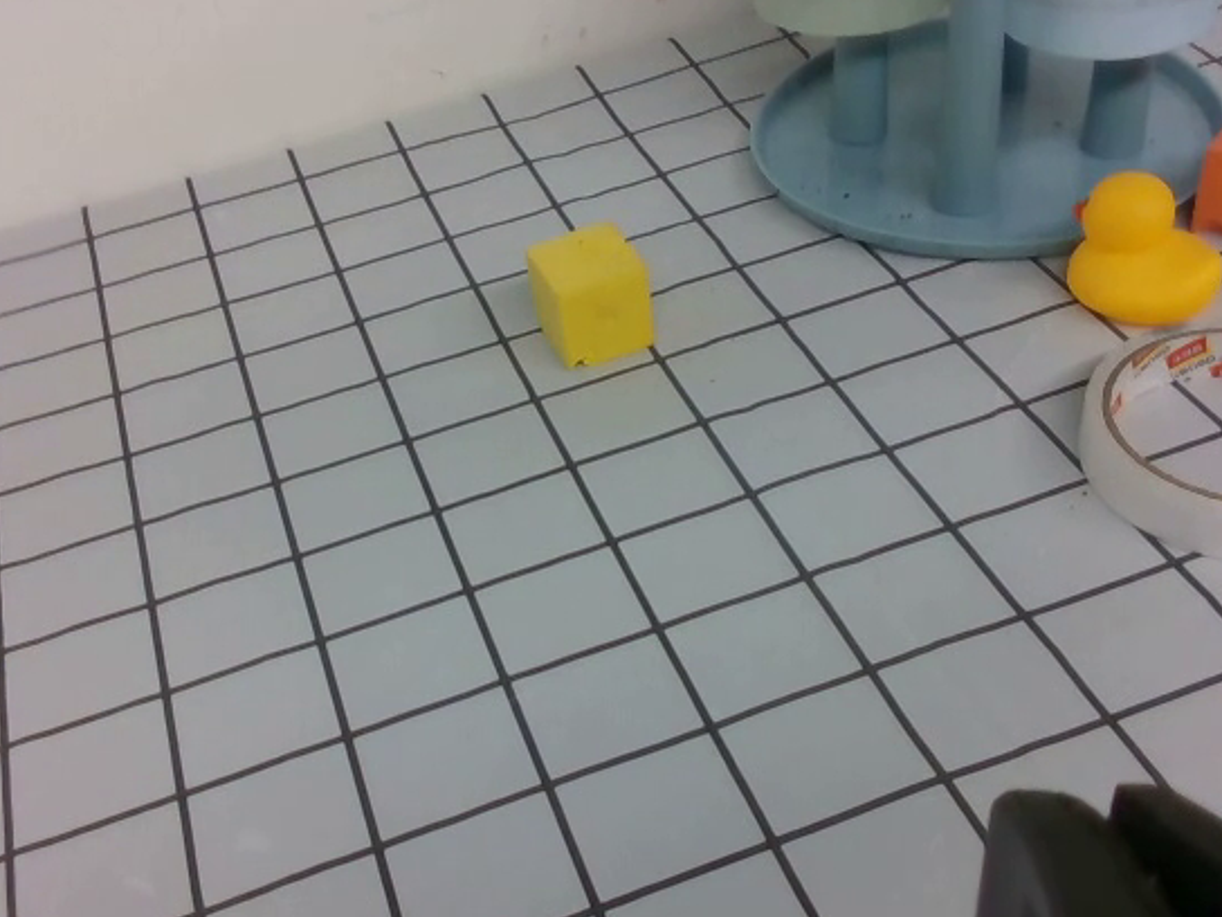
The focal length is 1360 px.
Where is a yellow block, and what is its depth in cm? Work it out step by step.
Pixel: (587, 275)
Opposite edges: (574, 232), (612, 357)
Size in the image = √((612 − 574)² + (357 − 232)²) = 131 px
Physical size ≈ 4.6 cm
Depth = focal length × physical size / size in the image = 1360 × 4.6 / 131 = 47.8 cm
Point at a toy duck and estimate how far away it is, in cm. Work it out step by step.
Pixel: (1140, 270)
Opposite edges: (1090, 201), (1182, 320)
Size in the image = √((1182 − 1090)² + (320 − 201)²) = 150 px
Physical size ≈ 5.1 cm
Depth = focal length × physical size / size in the image = 1360 × 5.1 / 150 = 46.2 cm
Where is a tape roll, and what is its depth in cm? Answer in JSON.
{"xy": [1196, 518], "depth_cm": 39.1}
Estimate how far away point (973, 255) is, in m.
0.511
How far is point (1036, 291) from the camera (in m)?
0.496
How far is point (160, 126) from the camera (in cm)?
61.7
